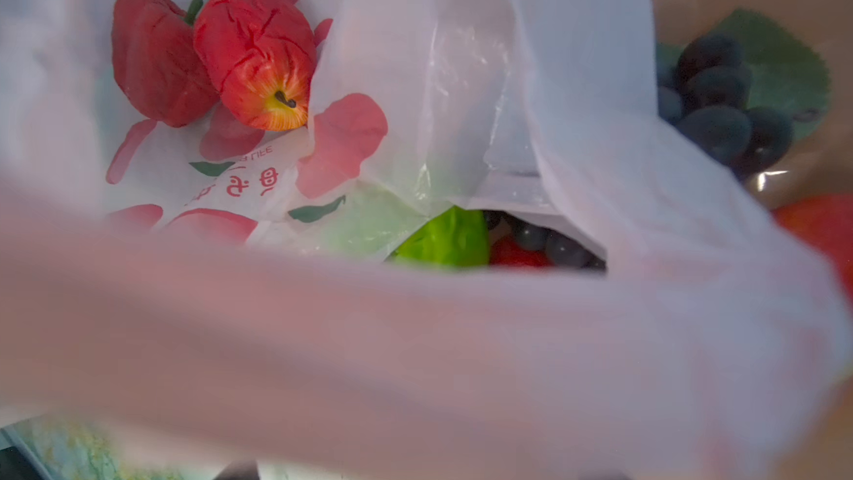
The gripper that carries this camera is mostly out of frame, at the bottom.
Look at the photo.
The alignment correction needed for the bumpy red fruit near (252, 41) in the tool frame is 8.7 cm to the left and 11.8 cm up.
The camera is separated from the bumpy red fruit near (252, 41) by 17.8 cm.
